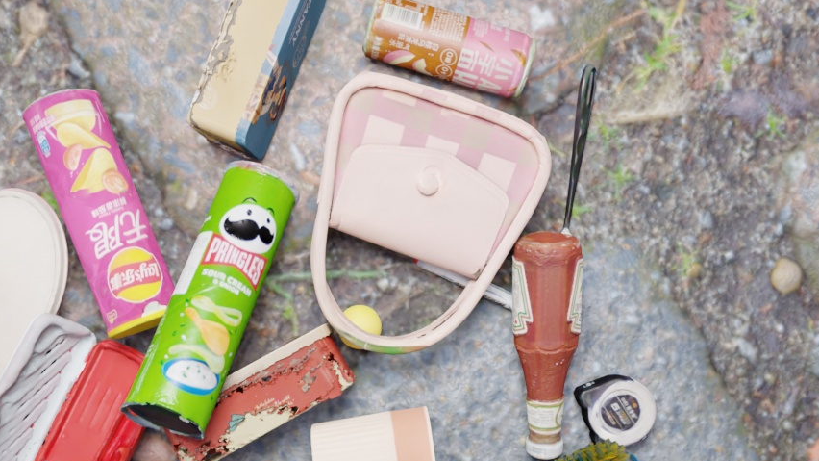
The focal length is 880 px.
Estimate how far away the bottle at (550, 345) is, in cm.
79.3
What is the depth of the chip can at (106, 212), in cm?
77.7
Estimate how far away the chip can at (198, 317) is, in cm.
74.4
